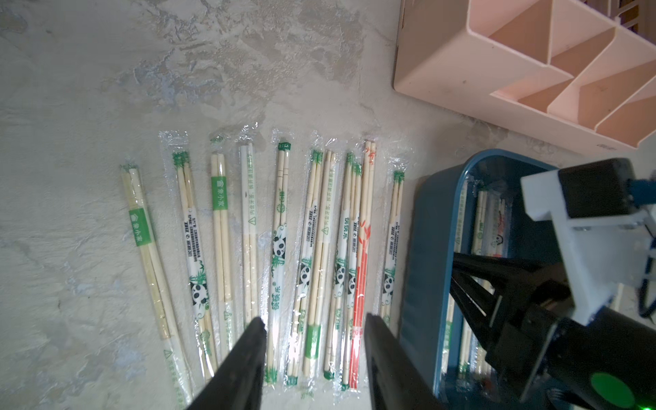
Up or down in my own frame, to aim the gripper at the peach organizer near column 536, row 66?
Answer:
It's up.
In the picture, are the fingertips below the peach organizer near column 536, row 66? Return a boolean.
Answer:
True.
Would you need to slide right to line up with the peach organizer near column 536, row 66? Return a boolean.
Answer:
true
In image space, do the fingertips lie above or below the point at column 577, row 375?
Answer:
The fingertips appear above the point at column 577, row 375 in the camera image.
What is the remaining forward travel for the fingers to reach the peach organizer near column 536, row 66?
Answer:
14.0 centimeters in the pointing direction.
